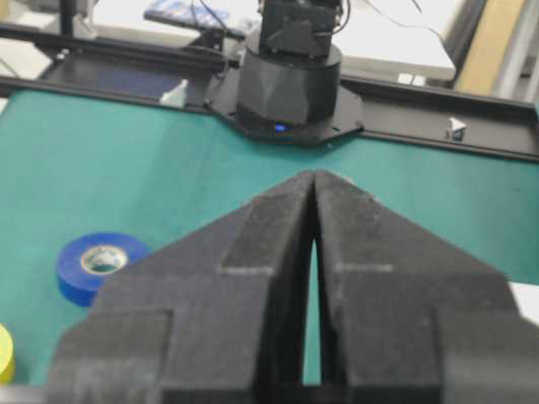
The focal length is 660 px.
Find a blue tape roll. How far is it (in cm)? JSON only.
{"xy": [95, 256], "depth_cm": 53.6}
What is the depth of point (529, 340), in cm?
7.6
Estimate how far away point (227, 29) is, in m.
1.085
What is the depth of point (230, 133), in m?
0.785
